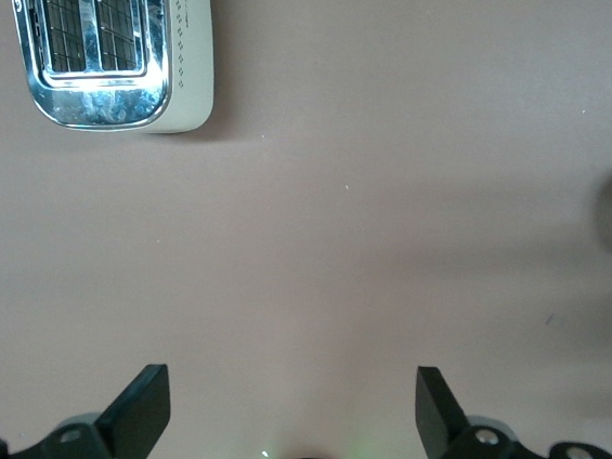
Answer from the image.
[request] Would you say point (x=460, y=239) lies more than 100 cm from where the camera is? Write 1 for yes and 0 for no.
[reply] 0
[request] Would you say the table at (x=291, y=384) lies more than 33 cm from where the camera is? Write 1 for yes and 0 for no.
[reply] 1
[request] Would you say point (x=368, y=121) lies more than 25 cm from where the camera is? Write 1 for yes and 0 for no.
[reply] 1
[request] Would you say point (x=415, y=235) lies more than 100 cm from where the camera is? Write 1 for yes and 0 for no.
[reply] 0
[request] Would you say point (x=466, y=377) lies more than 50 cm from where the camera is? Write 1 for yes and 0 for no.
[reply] 1
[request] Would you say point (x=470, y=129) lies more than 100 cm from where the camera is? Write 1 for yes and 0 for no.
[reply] 0
